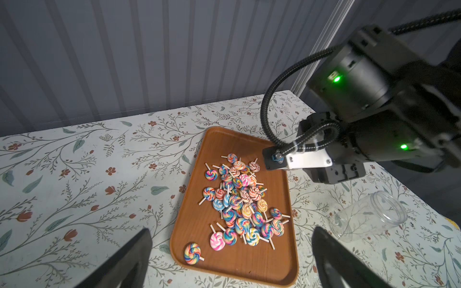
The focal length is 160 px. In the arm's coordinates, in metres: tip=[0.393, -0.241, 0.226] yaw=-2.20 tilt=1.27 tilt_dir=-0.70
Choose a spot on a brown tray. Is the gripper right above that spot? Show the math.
Brown tray: pixel (194, 199)
Going straight down, the gripper lands at: (197, 286)
Offset right in the image ≈ -0.024 m
Offset up in the image ≈ 0.121 m
Image right, in the arm's axes = (cos(yaw), sin(yaw)) = (cos(-2.20), sin(-2.20)) = (-0.589, -0.808)
Image up, in the arm's axes = (-sin(yaw), cos(yaw)) = (0.808, -0.589)
Move = offset right × image right + offset up × image up = -0.024 × (-0.589, -0.808) + 0.121 × (0.808, -0.589) = (0.112, -0.052) m
Goal = tip + move = (0.393, -0.241) + (0.112, -0.052) = (0.505, -0.293) m
Distance to move = √(0.112² + (-0.052)²) = 0.123 m
Lined up (within 0.02 m)? 0.123 ≥ 0.02, so no
